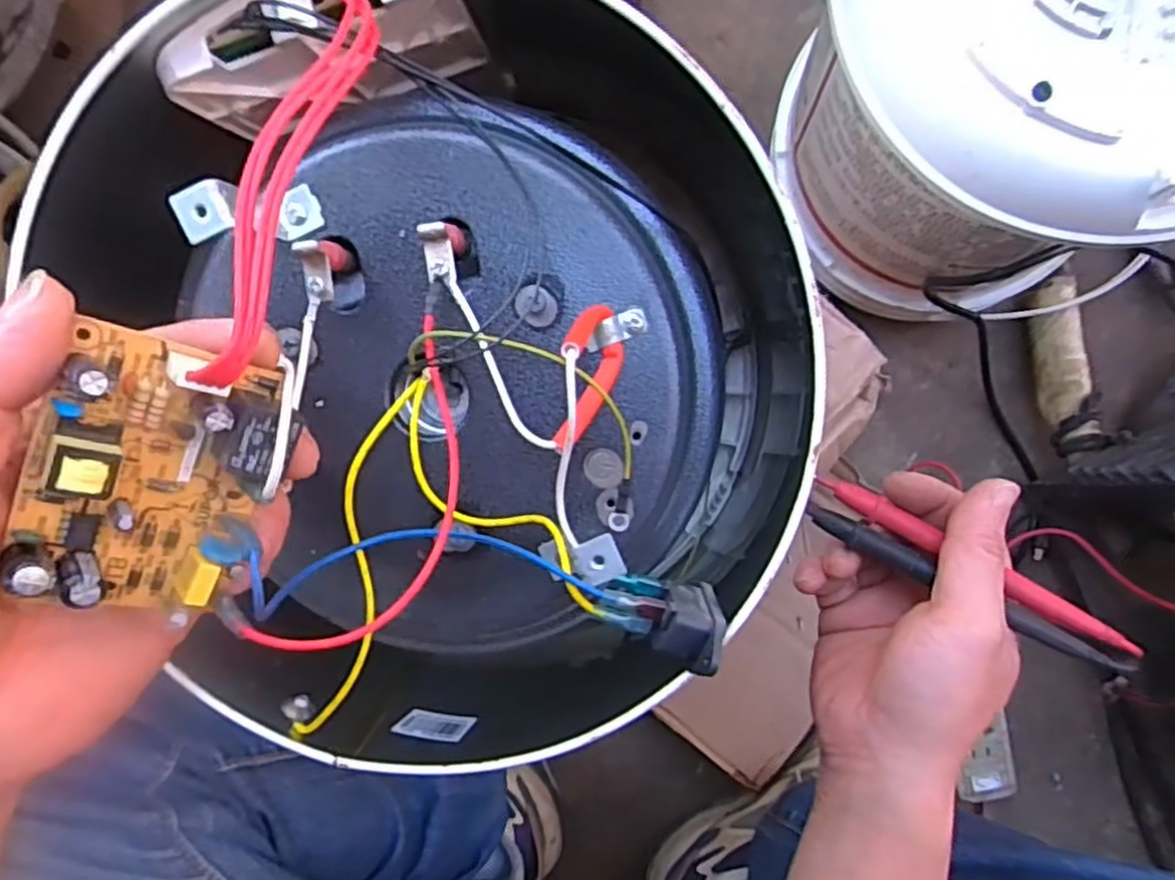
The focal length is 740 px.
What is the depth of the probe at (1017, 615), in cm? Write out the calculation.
Opposite edges: (807, 509), (1132, 674)
Real span ≈ 14.9 cm
Span in the image = √((1132 - 807)² + (674 - 509)²) = 364 px
Depth = focal length · real span / span in the image = 740 · 14.9 / 364 = 30.3 cm
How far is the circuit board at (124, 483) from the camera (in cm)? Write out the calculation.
Opposite edges: (154, 333), (82, 608)
Real span ≈ 7.3 cm
Span in the image = √((154 - 82)² + (608 - 333)²) = 284 px
Depth = focal length · real span / span in the image = 740 · 7.3 / 284 = 19.0 cm
